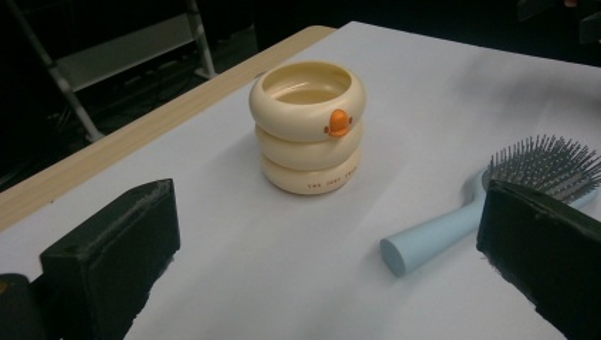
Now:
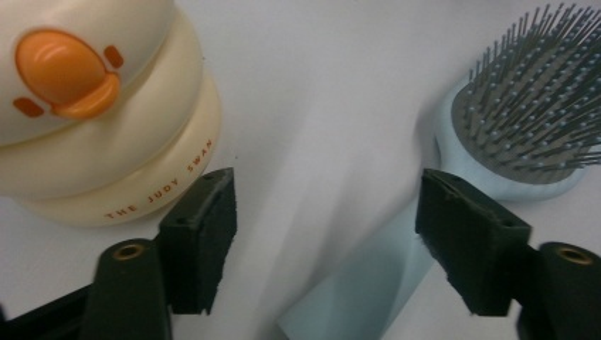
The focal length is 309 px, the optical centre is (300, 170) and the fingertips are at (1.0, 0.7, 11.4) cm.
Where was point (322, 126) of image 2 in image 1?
[409, 175]
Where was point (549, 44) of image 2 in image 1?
[538, 153]
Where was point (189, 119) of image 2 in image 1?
[352, 153]
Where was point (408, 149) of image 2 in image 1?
[457, 195]
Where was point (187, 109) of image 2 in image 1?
[354, 148]
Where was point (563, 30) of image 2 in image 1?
[545, 146]
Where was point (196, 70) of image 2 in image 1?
[360, 134]
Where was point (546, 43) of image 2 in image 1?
[537, 152]
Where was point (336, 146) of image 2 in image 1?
[415, 185]
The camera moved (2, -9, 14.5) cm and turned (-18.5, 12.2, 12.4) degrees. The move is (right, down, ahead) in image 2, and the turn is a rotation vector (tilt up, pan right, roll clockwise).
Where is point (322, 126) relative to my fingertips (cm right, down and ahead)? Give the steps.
Same point in image 1: (409, 175)
Lens distortion: small
Without the rotation = (409, 175) rotated by (18.5, -12.2, -12.4) degrees = (331, 58)
Disparity in y = 58 - 126 = -68 px
Pixels from centre = 58 - 170 = -112 px
Depth = (focal length * move down - pixels from centre * move ahead) / disparity = (309 * (-9) - (-112) * 14.5) / (-68) = (-2781 - (-1624)) / (-68) = -1157 / (-68) = 17.0 cm
Right of the camera = (x - centre x) * depth / focal length = (322 - 300) * 17.0 / 309 = 1.2 cm
Down from the camera = (y - centre y) * depth / focal length = (126 - 170) * 17.0 / 309 = -2.4 cm
From the fingertips = (right, down, depth) - fingertips = (1.2, -2.4, 17.0) - (1.0, 0.7, 11.4) = (0.2, -3.1, 5.6) cm
Between the fingers? no
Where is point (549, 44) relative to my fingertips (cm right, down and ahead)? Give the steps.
Same point in image 1: (538, 153)
Lens distortion: small
Without the rotation = (538, 153) rotated by (18.5, -12.2, -12.4) degrees = (444, 13)
Disparity in x = 444 - 549 = -105 px
Pixels from centre = 444 - 300 = 144 px
Depth = (focal length * move right - pixels from centre * move ahead) / disparity = (309 * 2 - 144 * 14.5) / (-105) = (618 - 2088) / (-105) = -1470 / (-105) = 14.0 cm
Right of the camera = (x - centre x) * depth / focal length = (549 - 300) * 14.0 / 309 = 11.3 cm
Down from the camera = (y - centre y) * depth / focal length = (44 - 170) * 14.0 / 309 = -5.7 cm
From the fingertips = (right, down, depth) - fingertips = (11.3, -5.7, 14.0) - (1.0, 0.7, 11.4) = (10.3, -6.4, 2.6) cm
Between the fingers? no
